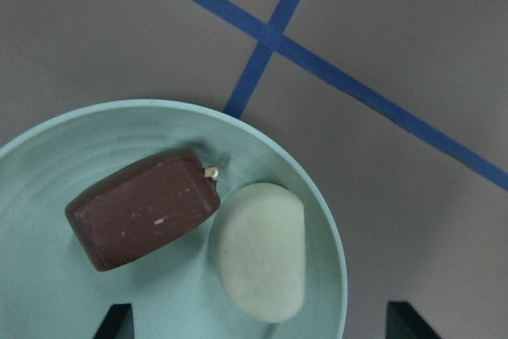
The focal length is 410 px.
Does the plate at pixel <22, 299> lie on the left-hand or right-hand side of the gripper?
left
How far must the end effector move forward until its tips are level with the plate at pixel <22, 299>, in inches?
1.7
